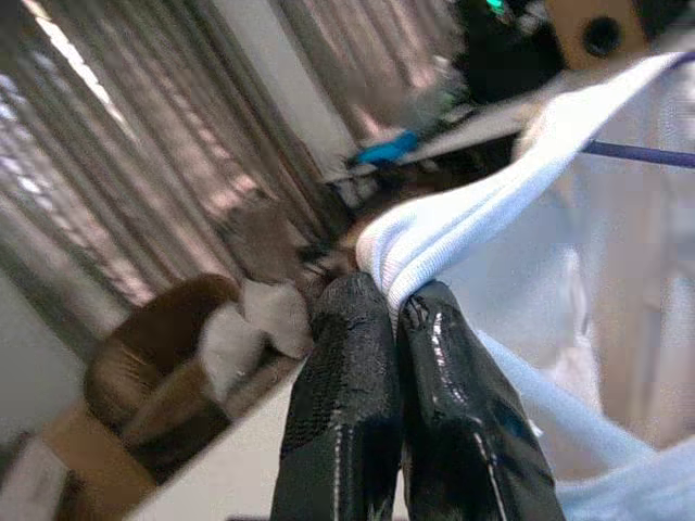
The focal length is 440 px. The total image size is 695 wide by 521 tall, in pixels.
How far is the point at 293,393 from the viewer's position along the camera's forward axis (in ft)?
0.222

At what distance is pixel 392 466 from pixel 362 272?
3.9 cm

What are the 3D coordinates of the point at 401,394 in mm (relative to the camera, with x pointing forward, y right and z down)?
(69, 8, 21)

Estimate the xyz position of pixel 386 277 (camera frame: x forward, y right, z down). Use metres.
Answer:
(0.087, 0.007, 0.003)

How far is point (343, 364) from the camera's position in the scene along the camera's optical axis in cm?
6.5

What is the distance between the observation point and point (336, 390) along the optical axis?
0.062 m

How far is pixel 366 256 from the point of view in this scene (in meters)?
0.092

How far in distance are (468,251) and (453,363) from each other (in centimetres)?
3.6

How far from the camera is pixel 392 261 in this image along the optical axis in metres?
0.088

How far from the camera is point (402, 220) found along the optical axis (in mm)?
95

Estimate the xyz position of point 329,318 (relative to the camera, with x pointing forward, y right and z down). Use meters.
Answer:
(0.077, -0.004, 0.010)

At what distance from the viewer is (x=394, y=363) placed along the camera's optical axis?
0.225ft

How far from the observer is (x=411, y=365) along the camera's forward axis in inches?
2.73

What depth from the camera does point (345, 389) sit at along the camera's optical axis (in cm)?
6.1

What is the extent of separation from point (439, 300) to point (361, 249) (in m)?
0.024
